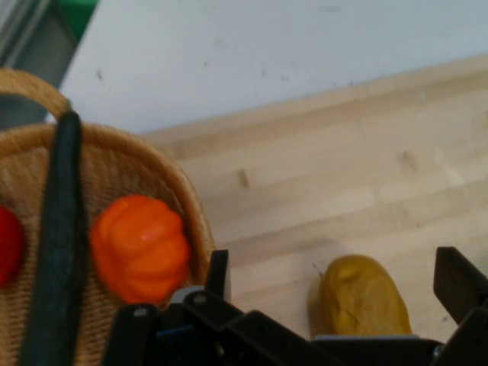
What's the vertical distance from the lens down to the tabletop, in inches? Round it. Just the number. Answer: 14
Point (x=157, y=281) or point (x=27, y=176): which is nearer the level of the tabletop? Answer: point (x=27, y=176)
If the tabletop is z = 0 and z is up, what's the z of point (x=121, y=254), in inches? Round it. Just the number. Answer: 3
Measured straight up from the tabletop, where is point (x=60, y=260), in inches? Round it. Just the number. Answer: 3
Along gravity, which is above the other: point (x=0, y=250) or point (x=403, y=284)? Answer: point (x=0, y=250)
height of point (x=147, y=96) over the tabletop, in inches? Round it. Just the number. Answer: 0
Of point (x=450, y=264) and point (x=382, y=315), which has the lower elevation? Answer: point (x=382, y=315)
